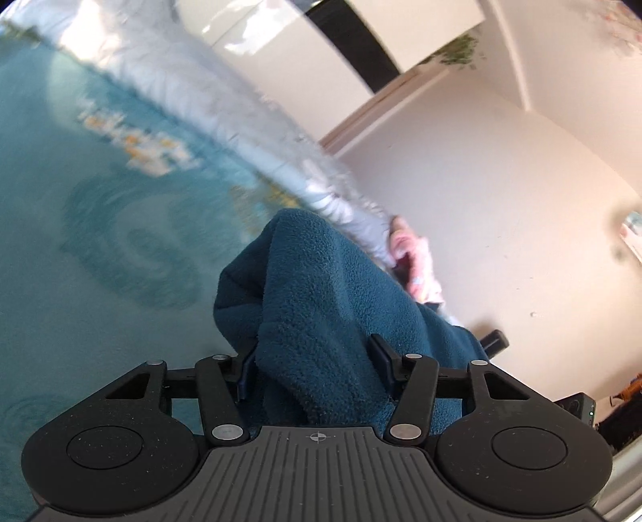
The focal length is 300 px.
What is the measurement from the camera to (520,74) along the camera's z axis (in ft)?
5.938

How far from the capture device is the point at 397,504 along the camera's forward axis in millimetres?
41

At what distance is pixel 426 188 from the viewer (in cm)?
265.0

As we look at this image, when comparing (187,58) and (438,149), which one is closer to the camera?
(187,58)

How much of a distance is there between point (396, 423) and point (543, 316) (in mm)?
2232

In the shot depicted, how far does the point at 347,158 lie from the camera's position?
3508 mm

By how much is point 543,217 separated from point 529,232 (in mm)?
186

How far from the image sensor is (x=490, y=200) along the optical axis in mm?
2185

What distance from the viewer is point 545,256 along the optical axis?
69.20 inches

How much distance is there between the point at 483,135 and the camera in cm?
239.6

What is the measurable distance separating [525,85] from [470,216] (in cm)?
151.3

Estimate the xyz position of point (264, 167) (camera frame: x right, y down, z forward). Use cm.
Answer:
(-11.7, -23.2, 61.1)

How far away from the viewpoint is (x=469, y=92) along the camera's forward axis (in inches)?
104.42

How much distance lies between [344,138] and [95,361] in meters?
3.921

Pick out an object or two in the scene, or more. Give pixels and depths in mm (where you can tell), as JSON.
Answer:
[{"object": "pale quilt", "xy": [168, 60]}, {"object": "green floral bedspread", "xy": [100, 181], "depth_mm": 242}, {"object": "teal fleece garment", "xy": [321, 289], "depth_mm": 126}]

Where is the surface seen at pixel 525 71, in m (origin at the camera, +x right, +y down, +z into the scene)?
(1.862, -1.838, 1.735)

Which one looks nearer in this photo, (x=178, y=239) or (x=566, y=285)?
(x=178, y=239)

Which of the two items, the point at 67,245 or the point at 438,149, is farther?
the point at 438,149
